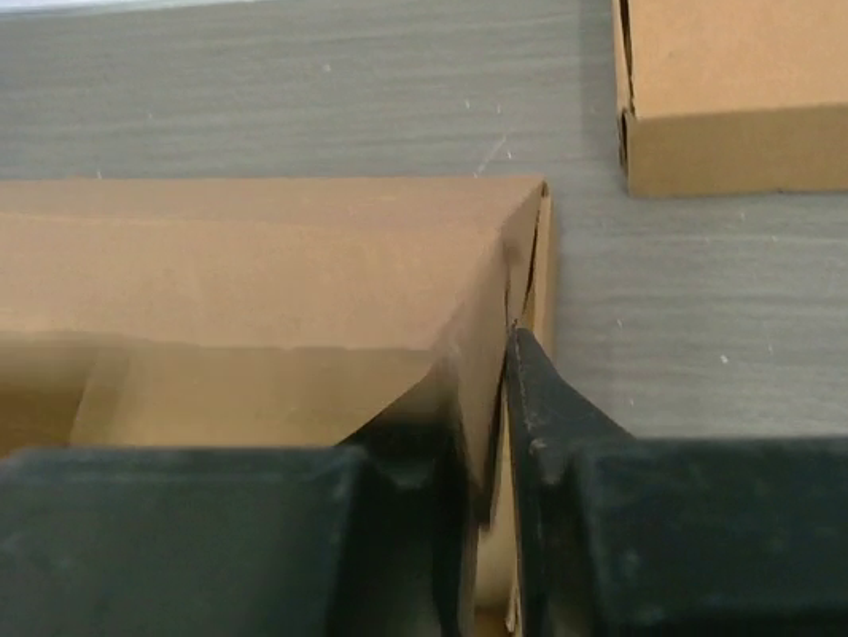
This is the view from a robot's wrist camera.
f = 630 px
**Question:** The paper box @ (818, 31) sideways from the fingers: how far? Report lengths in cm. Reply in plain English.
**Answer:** Roughly 15.6 cm right for the paper box @ (818, 31).

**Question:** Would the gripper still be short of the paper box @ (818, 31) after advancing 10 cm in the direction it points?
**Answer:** Yes

